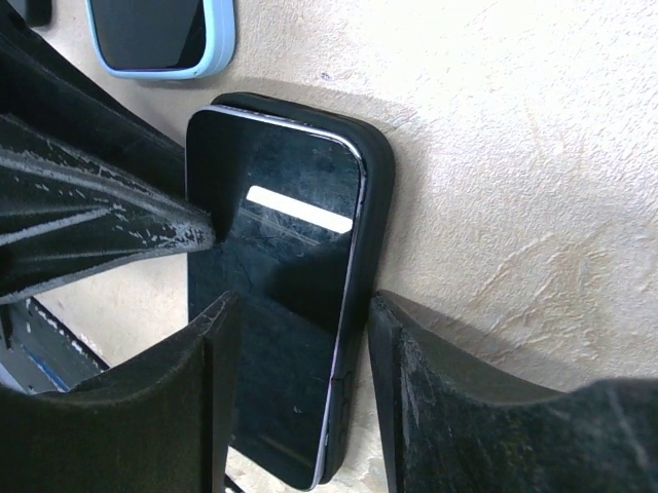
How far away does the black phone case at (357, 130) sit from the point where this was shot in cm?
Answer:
12.3 cm
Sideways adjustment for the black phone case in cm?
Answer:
right: 1.5 cm
